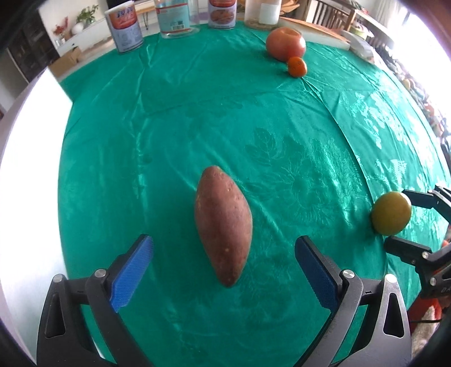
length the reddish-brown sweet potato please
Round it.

0.08 m.

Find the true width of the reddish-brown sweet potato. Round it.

0.04 m.

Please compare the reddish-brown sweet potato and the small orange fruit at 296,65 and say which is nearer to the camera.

The reddish-brown sweet potato.

